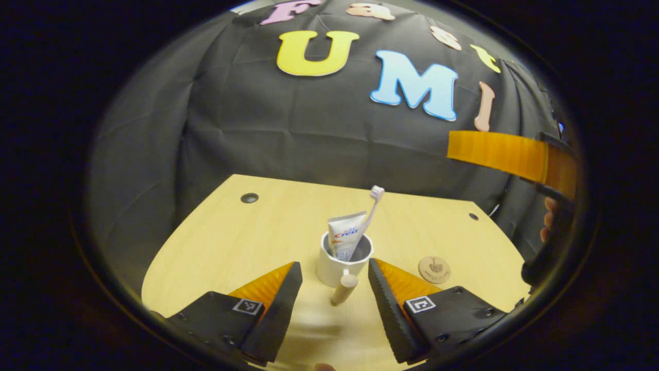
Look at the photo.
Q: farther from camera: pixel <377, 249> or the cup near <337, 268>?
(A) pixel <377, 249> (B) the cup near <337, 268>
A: A
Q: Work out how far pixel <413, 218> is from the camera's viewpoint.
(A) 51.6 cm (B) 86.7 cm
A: A
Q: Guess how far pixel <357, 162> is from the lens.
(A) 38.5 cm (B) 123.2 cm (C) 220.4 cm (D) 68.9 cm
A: D
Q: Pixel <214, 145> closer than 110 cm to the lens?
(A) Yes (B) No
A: A
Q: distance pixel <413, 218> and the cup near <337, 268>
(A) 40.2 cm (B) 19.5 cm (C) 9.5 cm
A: A
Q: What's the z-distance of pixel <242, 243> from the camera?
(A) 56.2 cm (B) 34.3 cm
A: B
